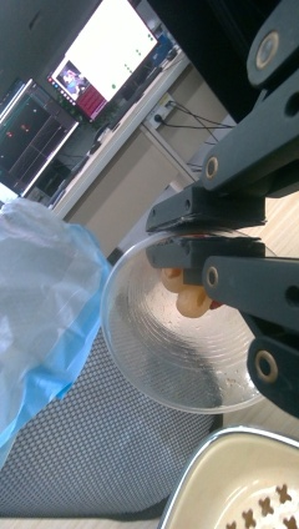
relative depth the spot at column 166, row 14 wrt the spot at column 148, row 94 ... -27.8 cm
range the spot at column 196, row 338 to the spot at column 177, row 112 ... 145.8 cm
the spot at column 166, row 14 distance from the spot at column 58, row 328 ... 135.5 cm
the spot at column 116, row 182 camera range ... 141.8 cm
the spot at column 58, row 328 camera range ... 16.1 cm
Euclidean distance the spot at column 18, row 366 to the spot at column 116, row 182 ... 137.0 cm
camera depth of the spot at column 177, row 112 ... 137.1 cm
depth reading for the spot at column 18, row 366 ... 13.9 cm
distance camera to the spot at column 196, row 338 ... 17.0 cm
